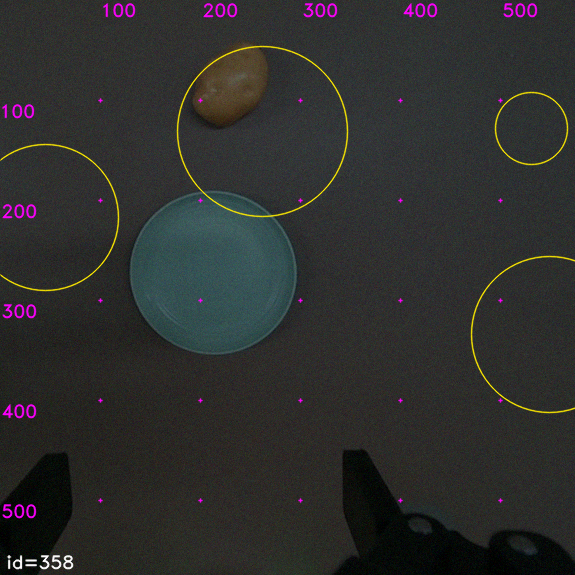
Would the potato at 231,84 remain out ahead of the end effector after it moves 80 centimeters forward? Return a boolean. False
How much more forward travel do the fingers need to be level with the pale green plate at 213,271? About 41.6 centimeters.
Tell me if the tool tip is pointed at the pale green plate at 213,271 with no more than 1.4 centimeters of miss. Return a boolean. False
